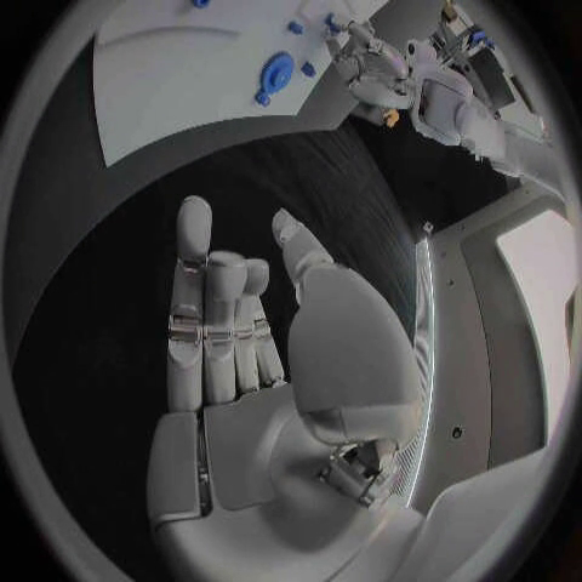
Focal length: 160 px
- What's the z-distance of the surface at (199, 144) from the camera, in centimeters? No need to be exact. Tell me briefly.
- It's 21 cm away.
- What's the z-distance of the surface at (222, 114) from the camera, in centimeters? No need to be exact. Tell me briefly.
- It's 18 cm away.
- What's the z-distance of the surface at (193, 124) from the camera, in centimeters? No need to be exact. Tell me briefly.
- It's 16 cm away.
